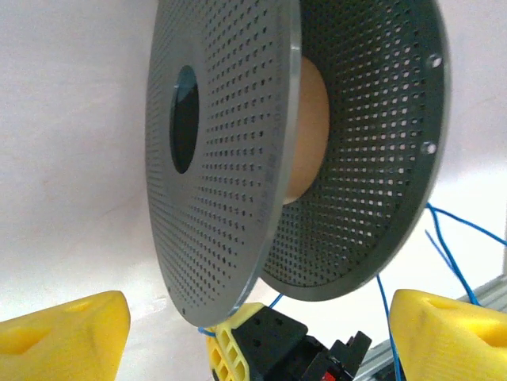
Query: To centre the perforated spool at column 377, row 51 by extending the frame, which side should I extend, left or right?
Result: right
Query: If this photo were mirrored left to right, would the perforated spool end up on the left half?
Result: yes
